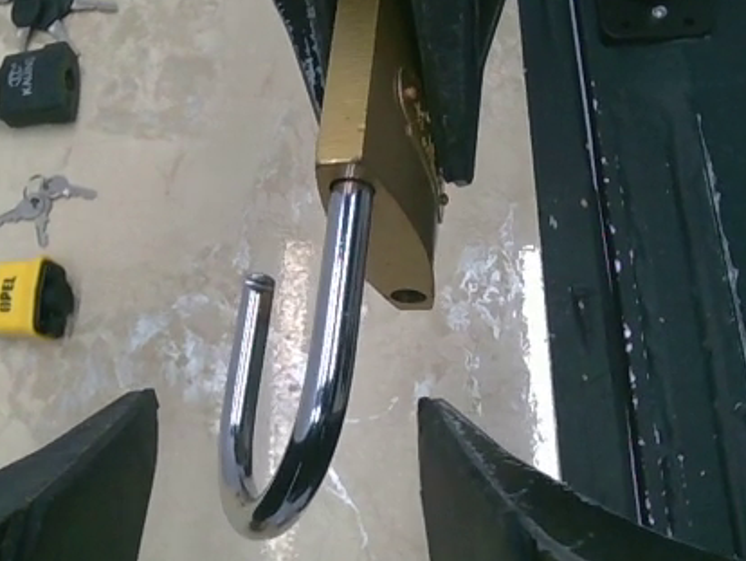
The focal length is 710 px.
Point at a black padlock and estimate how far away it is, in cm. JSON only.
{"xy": [38, 82], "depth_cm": 47.2}
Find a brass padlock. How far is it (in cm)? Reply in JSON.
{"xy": [375, 141], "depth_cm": 12.4}
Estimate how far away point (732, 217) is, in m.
0.405
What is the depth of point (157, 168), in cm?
46.7
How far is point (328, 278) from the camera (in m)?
0.120
